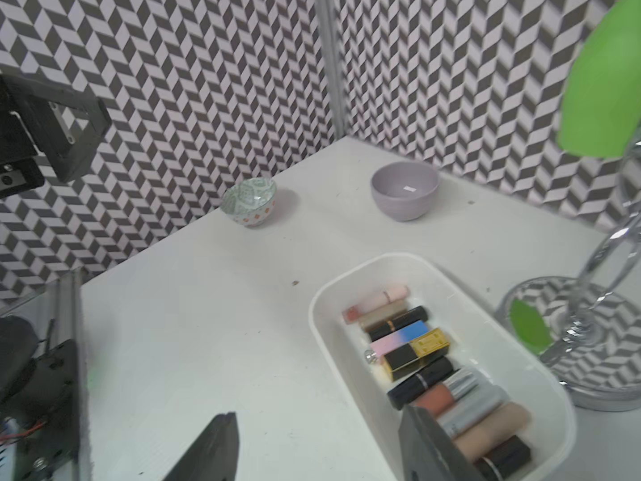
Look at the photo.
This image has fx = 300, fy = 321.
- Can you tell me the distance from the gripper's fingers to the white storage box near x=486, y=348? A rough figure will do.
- ~28 cm
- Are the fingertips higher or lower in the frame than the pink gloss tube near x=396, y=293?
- lower
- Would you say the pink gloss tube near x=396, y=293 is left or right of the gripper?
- right
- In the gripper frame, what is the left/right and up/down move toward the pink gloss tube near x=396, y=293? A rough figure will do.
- right 12 cm and down 14 cm
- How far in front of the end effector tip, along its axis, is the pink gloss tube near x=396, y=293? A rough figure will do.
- ~27 cm
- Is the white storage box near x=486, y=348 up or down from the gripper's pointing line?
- down
